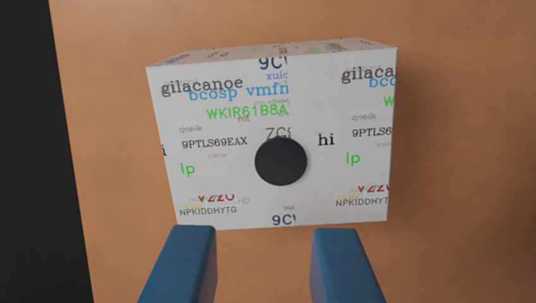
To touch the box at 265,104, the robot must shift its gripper 0.0 cm right, 3.4 cm up and 5.3 cm forward.
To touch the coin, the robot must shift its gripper 0.7 cm right, 0.9 cm up and 5.1 cm forward.
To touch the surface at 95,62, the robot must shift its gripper 10.2 cm left, 4.3 cm up and 12.4 cm forward.
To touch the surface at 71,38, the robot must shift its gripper 11.3 cm left, 5.6 cm up and 12.3 cm forward.
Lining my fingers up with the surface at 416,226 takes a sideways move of 10.6 cm right.
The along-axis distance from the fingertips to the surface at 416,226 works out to 12.3 cm.
